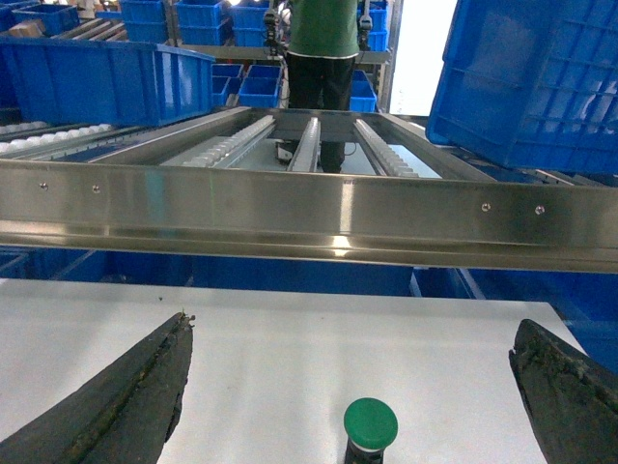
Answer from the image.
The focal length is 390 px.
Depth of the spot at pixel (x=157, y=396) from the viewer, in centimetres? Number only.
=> 8.1
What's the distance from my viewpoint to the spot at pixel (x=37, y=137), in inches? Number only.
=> 26.4
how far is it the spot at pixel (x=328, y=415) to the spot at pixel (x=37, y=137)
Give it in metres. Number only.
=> 0.682
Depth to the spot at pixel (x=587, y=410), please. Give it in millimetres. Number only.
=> 73
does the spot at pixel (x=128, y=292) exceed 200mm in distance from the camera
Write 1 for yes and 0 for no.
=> 1
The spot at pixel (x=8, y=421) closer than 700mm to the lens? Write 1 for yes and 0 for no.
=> 1
